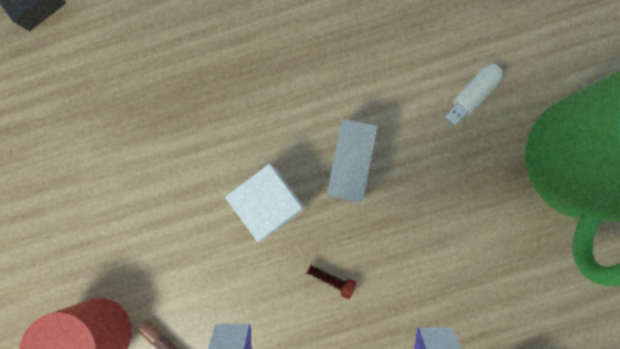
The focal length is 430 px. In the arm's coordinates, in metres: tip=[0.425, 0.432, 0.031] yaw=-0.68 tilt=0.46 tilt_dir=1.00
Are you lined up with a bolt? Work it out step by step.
Bolt: at (334, 281)
Spot straight below the gripper: (333, 290)
Offset right in the picture ≈ 0.001 m
Offset up in the picture ≈ 0.007 m
Picture right, in the arm's axes = (cos(yaw), sin(yaw)) = (cos(-0.68), sin(-0.68)) = (0.778, -0.629)
Picture up, in the arm's axes = (-sin(yaw), cos(yaw)) = (0.629, 0.778)
Move = offset right * picture right + offset up * picture up = 0.001 * (0.778, -0.629) + 0.007 * (0.629, 0.778) = (0.005, 0.005) m
New position = tip + move = (0.425, 0.432) + (0.005, 0.005) = (0.430, 0.437) m
Length of the move = sqrt(0.005^2 + 0.005^2) = 0.007 m
Lined up (within 0.02 m)? 0.007 < 0.02, so yes
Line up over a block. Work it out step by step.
Block: at (352, 160)
Spot straight below the gripper: (333, 290)
Offset right in the picture ≈ 0.010 m
Offset up in the picture ≈ 0.080 m
Picture right, in the arm's axes = (cos(yaw), sin(yaw)) = (cos(-0.68), sin(-0.68)) = (0.778, -0.629)
Picture up, in the arm's axes = (-sin(yaw), cos(yaw)) = (0.629, 0.778)
Move = offset right * picture right + offset up * picture up = 0.010 * (0.778, -0.629) + 0.080 * (0.629, 0.778) = (0.058, 0.056) m
New position = tip + move = (0.425, 0.432) + (0.058, 0.056) = (0.483, 0.488) m
Length of the move = sqrt(0.058^2 + 0.056^2) = 0.081 m
Lined up already (within 0.02 m)? 0.081 >= 0.02, so no
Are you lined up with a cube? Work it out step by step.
Cube: at (265, 203)
Spot straight below the gripper: (333, 290)
Offset right in the picture ≈ -0.040 m
Offset up in the picture ≈ 0.054 m
Picture right, in the arm's axes = (cos(yaw), sin(yaw)) = (cos(-0.68), sin(-0.68)) = (0.778, -0.629)
Picture up, in the arm's axes = (-sin(yaw), cos(yaw)) = (0.629, 0.778)
Move = offset right * picture right + offset up * picture up = -0.040 * (0.778, -0.629) + 0.054 * (0.629, 0.778) = (0.003, 0.067) m
New position = tip + move = (0.425, 0.432) + (0.003, 0.067) = (0.428, 0.499) m
Length of the move = sqrt(0.003^2 + 0.067^2) = 0.067 m
Lined up (within 0.02 m)? 0.067 >= 0.02, so no
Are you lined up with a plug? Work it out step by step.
Plug: at (474, 93)
Spot straight below the gripper: (333, 290)
Offset right in the picture ≈ 0.086 m
Offset up in the picture ≈ 0.125 m
Picture right, in the arm's axes = (cos(yaw), sin(yaw)) = (cos(-0.68), sin(-0.68)) = (0.778, -0.629)
Picture up, in the arm's axes = (-sin(yaw), cos(yaw)) = (0.629, 0.778)
Move = offset right * picture right + offset up * picture up = 0.086 * (0.778, -0.629) + 0.125 * (0.629, 0.778) = (0.146, 0.043) m
New position = tip + move = (0.425, 0.432) + (0.146, 0.043) = (0.571, 0.475) m
Length of the move = sqrt(0.146^2 + 0.043^2) = 0.152 m
Lined up (within 0.02 m)? 0.152 >= 0.02, so no
